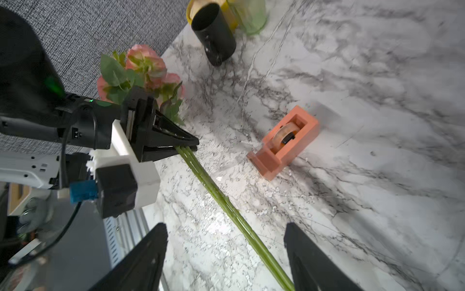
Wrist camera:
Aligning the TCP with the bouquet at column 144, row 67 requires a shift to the left.
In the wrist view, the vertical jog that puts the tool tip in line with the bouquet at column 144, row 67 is 68 millimetres up.
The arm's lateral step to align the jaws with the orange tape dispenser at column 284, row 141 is 88 millimetres right.
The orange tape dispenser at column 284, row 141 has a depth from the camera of 255 millimetres.
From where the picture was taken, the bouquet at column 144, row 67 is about 306 millimetres away.
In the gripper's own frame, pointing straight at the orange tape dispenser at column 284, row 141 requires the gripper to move down.
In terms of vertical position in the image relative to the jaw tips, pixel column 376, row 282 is further down.
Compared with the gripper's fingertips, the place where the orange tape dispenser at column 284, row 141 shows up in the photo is higher.
